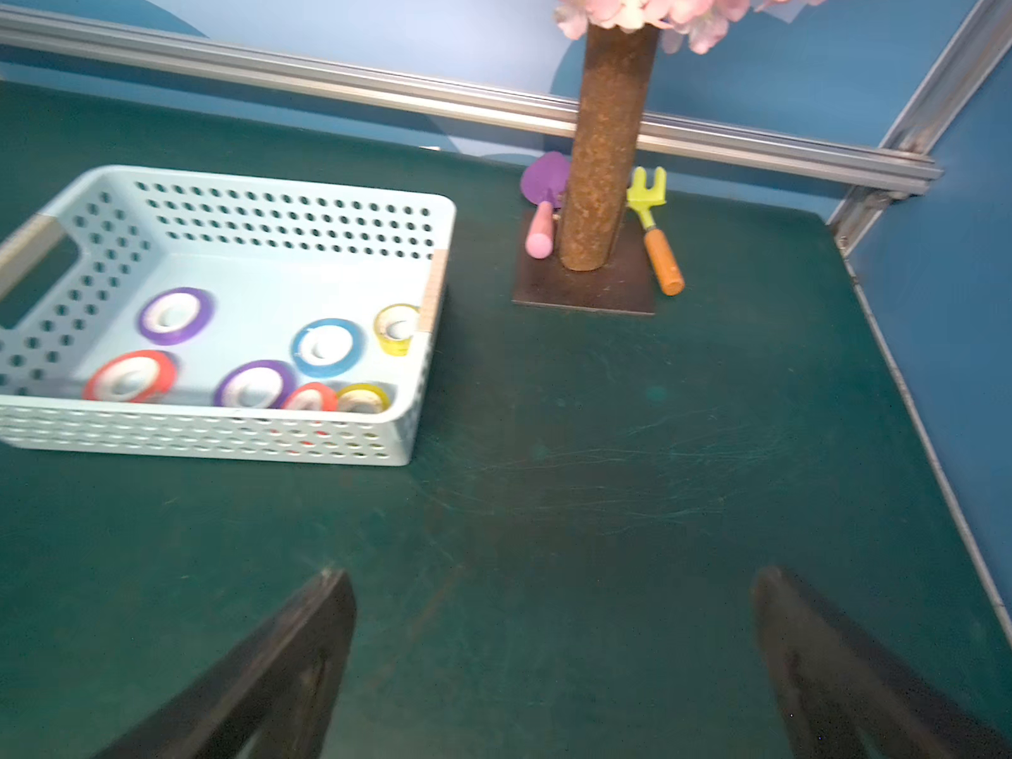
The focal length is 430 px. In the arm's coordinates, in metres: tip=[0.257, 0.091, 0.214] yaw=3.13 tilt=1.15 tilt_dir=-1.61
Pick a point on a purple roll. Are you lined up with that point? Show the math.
Purple roll: pixel (176, 314)
Where the gripper would land, going straight down: (516, 690)
Error right in the image ≈ -0.321 m
Error up in the image ≈ 0.250 m
Image right, in the arm's axes = (cos(yaw), sin(yaw)) = (cos(3.13), sin(3.13)) = (-1.000, 0.012)
Image up, in the arm's axes = (-sin(yaw), cos(yaw)) = (-0.012, -1.000)
Move = error right × image right + error up × image up = -0.321 × (-1.000, 0.012) + 0.250 × (-0.012, -1.000) = (0.318, -0.254) m
New position = tip + move = (0.257, 0.091) + (0.318, -0.254) = (0.575, -0.163) m
Length of the move = √(0.318² + (-0.254)²) = 0.407 m
Lined up (within 0.02 m)? 0.407 ≥ 0.02, so no
